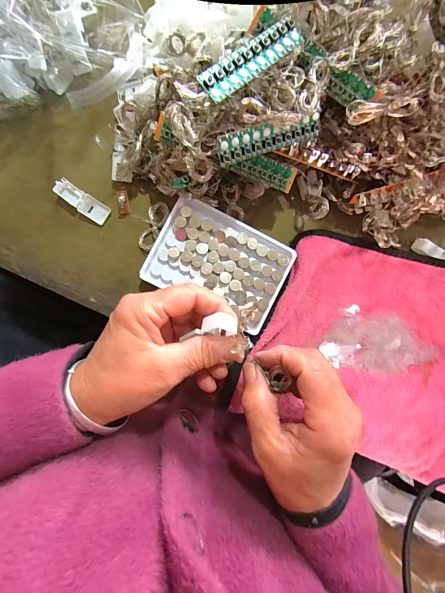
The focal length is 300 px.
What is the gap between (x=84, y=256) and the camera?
1.002 feet

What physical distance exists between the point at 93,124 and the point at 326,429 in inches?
13.68

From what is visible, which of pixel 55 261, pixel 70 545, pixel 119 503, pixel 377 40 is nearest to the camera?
pixel 70 545

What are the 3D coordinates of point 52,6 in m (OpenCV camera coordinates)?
(-0.144, -0.246, 0.256)

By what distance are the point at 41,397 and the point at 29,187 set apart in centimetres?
21.7

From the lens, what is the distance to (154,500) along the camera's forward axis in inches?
7.76

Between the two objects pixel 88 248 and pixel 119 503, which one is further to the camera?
pixel 88 248

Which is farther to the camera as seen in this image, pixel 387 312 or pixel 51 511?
pixel 387 312

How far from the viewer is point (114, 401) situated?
19.6 centimetres

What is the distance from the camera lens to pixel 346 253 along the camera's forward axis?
317 millimetres

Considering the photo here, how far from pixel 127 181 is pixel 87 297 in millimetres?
124

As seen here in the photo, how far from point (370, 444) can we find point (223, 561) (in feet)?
0.65

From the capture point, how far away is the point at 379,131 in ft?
0.84

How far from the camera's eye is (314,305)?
31.4cm

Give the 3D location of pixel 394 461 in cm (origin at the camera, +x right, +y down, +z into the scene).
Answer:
(18.5, 17.7, 32.4)

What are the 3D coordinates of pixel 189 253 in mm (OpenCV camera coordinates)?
(-32, -42, 293)

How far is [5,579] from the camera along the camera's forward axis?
132 millimetres

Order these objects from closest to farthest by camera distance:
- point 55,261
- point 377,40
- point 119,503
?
point 119,503
point 377,40
point 55,261

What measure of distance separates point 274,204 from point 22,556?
319 millimetres

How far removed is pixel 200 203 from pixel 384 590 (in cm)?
34.6

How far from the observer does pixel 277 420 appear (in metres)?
0.22

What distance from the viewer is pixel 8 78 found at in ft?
0.89

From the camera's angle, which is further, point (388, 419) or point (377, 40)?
point (388, 419)
